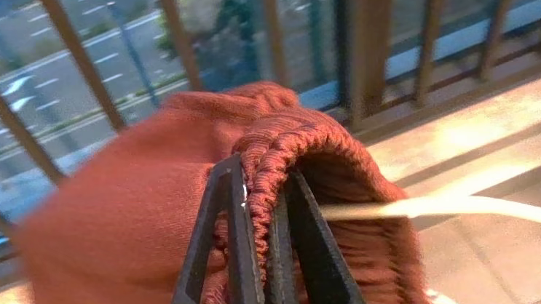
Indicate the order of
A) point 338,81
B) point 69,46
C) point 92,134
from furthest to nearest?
1. point 338,81
2. point 92,134
3. point 69,46

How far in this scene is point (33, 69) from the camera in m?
0.595

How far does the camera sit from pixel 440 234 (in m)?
1.146

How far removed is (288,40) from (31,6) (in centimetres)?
39.1

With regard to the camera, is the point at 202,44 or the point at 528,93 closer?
the point at 202,44

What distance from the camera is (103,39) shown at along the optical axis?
61.6cm

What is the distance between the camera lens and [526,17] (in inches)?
39.22

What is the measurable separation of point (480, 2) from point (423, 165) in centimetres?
30.2

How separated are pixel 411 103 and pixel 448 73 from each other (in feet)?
0.332

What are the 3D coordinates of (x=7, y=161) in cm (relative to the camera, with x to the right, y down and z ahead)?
(-39.8, 1.3, 67.0)

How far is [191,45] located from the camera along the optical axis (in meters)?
0.685

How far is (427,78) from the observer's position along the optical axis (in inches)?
38.09

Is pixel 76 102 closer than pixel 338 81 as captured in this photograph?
Yes

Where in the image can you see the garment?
(123, 241)

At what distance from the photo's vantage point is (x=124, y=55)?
647mm

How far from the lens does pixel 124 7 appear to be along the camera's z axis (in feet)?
1.971

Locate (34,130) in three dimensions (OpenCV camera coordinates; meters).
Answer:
(-0.347, -0.033, 0.658)

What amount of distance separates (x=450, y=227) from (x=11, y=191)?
0.948 m
